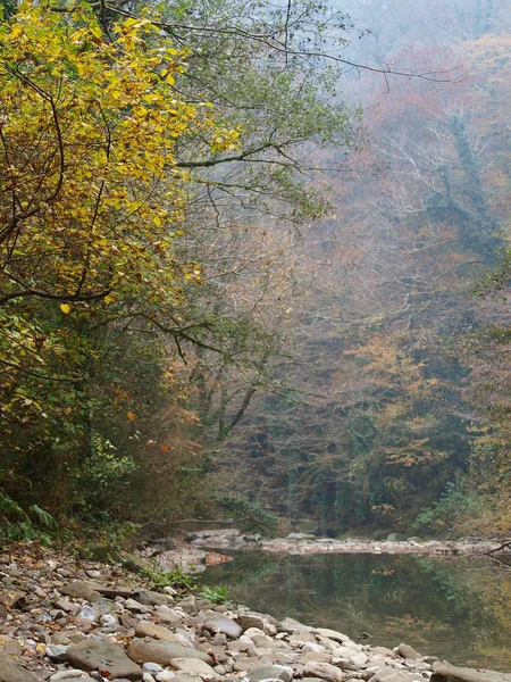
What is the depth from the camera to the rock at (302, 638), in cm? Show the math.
Edge pixels: (289, 639), (315, 637)
Physical size across the view: about 23.6 cm
Size in the image = sqrt((315 - 289)^2 + (639 - 637)^2) = 26 px
Focal length: about 740 px
Depth = focal length * physical size / size in the image = 740 * 23.6 / 26 = 671.7 cm
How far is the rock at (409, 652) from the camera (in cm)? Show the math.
Edge pixels: (399, 644), (417, 658)
Physical size across the view: about 21.7 cm
Size in the image = sqrt((417 - 399)^2 + (658 - 644)^2) = 23 px
Depth = focal length * physical size / size in the image = 740 * 21.7 / 23 = 698.2 cm
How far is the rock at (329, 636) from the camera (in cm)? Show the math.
Edge pixels: (313, 629), (350, 640)
Physical size across the view: about 39.1 cm
Size in the image = sqrt((350 - 313)^2 + (640 - 629)^2) = 39 px
Depth = focal length * physical size / size in the image = 740 * 39.1 / 39 = 741.9 cm
